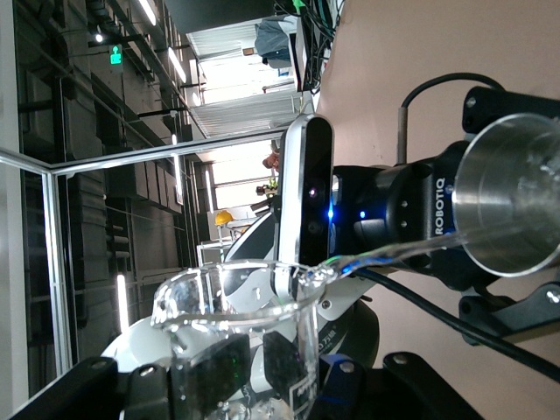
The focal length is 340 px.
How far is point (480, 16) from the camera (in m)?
0.341
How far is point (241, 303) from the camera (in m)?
0.137
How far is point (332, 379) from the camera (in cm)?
10.6
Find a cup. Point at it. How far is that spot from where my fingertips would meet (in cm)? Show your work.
Where the fingertips would meet: at (259, 334), depth ~ 16.4 cm
Cup: at (246, 341), depth ~ 9.8 cm
Ahead = object depth - fingertip depth = 9.8 - 16.4 = -6.6 cm
Right of the fingertips ~ 0.0 cm
Down from the fingertips ~ -2.2 cm
Total distance = sqrt(ahead**2 + right**2 + down**2) = sqrt((-6.6)**2 + 0.0**2 + (-2.2)**2) = 7.0 cm
